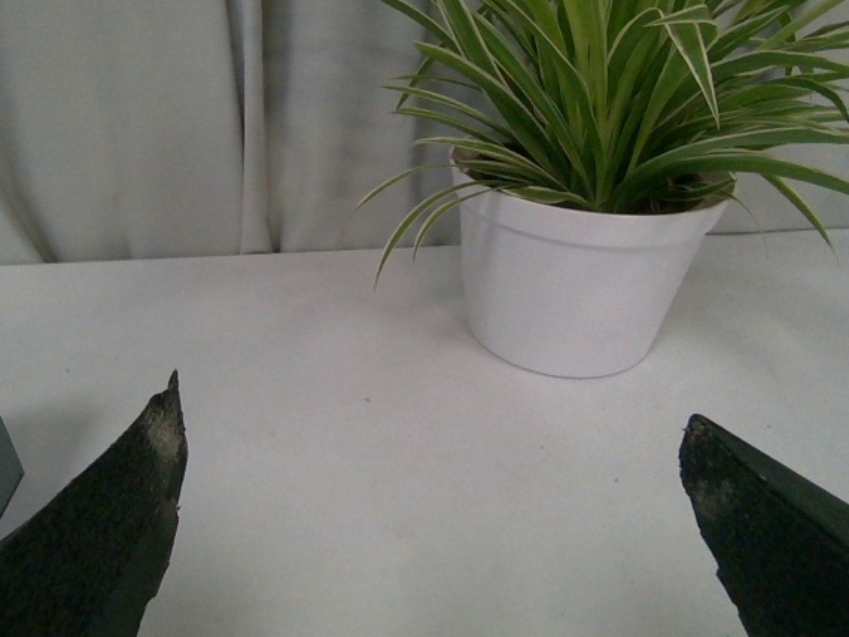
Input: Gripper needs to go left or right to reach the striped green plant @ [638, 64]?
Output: Right, judging by the image.
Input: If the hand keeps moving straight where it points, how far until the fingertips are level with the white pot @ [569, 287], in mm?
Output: It's 241 millimeters.
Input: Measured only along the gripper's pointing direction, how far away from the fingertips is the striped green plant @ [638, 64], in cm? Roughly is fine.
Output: That'd be 25 centimeters.
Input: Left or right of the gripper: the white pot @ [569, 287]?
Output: It's right for the white pot @ [569, 287].
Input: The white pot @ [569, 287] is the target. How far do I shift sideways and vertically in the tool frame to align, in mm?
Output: It's 112 millimeters right and 109 millimeters down in the gripper's frame.
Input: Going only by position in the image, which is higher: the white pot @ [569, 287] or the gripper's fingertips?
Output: In the image, the white pot @ [569, 287] appears higher than the gripper's fingertips.
